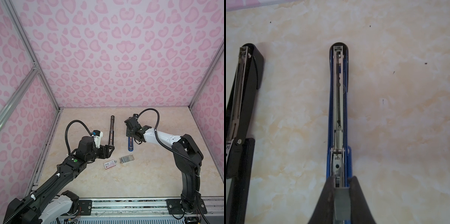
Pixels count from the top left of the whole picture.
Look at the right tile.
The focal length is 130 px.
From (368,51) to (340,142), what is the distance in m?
0.15

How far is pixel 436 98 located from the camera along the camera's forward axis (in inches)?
6.88

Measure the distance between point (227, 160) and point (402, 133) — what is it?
0.22 metres

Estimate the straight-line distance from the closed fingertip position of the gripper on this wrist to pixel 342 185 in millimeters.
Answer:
49

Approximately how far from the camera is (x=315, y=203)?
6.25 inches

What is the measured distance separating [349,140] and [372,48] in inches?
5.75

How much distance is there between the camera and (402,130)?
169 millimetres

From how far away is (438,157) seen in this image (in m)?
0.16

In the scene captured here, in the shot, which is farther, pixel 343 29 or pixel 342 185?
pixel 343 29

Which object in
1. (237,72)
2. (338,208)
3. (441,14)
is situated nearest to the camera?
(338,208)

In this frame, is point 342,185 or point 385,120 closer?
point 342,185

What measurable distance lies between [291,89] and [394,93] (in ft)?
0.52

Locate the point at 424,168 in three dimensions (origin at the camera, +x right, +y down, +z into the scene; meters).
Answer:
(0.109, 0.067, 0.155)

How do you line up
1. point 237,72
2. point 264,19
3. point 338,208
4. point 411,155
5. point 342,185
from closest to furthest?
point 338,208 → point 342,185 → point 411,155 → point 237,72 → point 264,19

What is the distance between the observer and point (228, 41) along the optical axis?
246 millimetres

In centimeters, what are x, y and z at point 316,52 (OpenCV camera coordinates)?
(-3.6, -9.6, 21.7)

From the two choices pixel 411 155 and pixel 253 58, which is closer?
pixel 411 155

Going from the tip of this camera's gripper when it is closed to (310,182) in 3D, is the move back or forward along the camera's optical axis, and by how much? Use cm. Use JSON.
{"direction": "forward", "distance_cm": 7.2}

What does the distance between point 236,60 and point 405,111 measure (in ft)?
0.97

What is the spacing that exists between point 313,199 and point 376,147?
102mm

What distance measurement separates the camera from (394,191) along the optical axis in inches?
5.99

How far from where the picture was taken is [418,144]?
0.16 meters

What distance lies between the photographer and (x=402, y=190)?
0.497 ft

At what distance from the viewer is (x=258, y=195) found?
169 millimetres

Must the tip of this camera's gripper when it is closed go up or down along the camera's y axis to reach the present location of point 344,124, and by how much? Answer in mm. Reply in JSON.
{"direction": "up", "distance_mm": 36}

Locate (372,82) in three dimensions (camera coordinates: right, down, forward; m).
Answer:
(0.053, -0.042, 0.191)

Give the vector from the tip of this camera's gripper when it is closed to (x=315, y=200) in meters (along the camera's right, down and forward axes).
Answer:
(-0.030, 0.054, 0.066)
